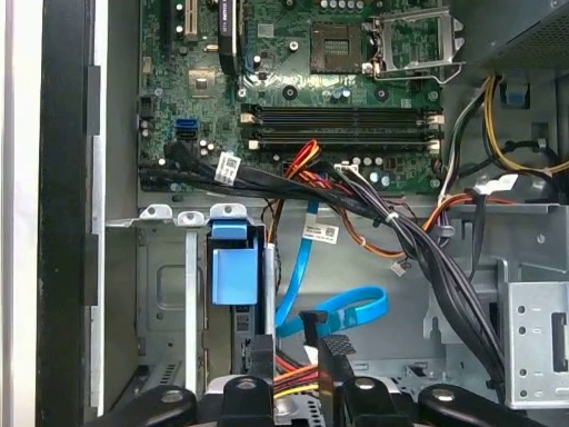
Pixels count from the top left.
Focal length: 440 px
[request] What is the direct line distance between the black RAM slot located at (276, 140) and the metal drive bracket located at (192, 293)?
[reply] Approximately 16.0 cm.
